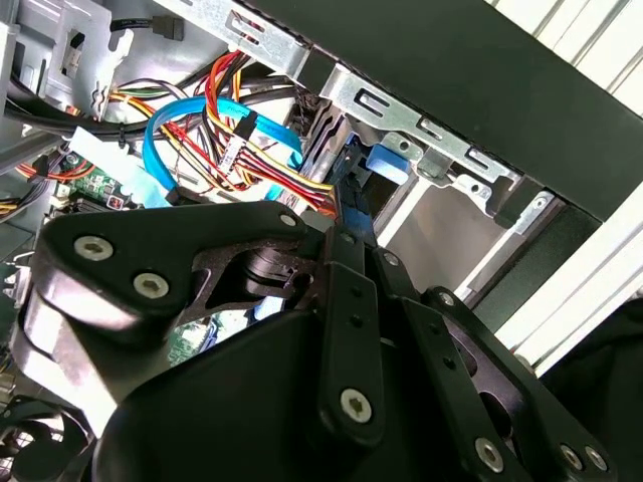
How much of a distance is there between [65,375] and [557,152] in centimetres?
15.9

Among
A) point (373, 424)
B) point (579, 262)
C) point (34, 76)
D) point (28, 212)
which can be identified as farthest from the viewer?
point (579, 262)

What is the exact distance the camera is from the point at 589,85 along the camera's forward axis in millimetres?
131

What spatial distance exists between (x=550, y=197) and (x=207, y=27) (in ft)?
0.458

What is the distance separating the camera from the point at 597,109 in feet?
0.443

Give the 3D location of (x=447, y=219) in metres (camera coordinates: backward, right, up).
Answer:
(-0.252, 0.081, 0.013)

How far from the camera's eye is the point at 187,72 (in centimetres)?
28.3

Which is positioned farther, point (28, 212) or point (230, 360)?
point (28, 212)

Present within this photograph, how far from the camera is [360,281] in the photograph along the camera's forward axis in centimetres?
9.9

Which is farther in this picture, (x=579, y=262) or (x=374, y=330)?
(x=579, y=262)

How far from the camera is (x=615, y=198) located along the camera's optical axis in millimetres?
151

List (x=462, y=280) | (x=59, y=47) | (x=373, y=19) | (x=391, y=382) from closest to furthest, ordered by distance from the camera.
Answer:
(x=391, y=382) < (x=373, y=19) < (x=462, y=280) < (x=59, y=47)

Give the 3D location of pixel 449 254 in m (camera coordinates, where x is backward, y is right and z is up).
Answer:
(-0.233, 0.076, -0.009)

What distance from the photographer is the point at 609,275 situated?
386 millimetres

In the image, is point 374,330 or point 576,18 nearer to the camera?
point 374,330

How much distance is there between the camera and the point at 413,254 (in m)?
0.279

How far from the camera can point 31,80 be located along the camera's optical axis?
10.72 inches

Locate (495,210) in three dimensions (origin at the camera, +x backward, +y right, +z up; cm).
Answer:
(-16.0, 7.1, 1.2)

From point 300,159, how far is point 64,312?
169 millimetres

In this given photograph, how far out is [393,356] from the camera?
0.091 m

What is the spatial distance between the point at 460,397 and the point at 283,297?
2.18 inches

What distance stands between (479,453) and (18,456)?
15.30 inches

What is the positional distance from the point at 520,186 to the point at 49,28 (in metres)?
0.300
